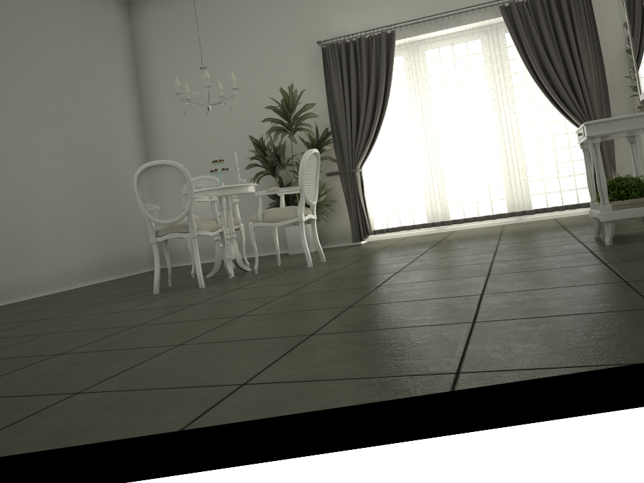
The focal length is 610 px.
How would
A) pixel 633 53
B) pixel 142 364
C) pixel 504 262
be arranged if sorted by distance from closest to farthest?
pixel 142 364 < pixel 504 262 < pixel 633 53

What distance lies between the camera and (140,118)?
872cm

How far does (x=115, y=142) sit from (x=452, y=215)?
4551 mm

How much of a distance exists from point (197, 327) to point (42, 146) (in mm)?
4869

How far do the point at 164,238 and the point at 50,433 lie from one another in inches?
136

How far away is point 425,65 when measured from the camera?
7.39 metres

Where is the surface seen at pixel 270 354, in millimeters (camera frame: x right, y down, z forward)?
(-179, 389, 2153)

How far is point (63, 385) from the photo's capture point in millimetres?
2131

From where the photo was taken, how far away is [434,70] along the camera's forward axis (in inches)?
292

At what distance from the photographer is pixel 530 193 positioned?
7.13m

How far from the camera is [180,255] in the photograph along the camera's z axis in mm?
8737

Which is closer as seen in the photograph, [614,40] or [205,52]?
[614,40]

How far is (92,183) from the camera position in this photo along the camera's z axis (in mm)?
7587

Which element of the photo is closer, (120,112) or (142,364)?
(142,364)

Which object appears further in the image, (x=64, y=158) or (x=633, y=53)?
(x=64, y=158)

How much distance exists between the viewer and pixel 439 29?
7.34 metres

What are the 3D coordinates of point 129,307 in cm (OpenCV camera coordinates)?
(-134, 46, 427)

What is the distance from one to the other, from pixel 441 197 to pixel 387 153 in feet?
2.88

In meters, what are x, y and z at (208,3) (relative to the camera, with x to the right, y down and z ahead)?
(-1.60, -3.34, 8.28)

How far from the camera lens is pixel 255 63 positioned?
8.14m

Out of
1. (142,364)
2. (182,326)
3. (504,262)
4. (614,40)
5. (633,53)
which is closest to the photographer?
(142,364)

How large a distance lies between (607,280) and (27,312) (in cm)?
432

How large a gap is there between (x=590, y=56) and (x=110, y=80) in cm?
608
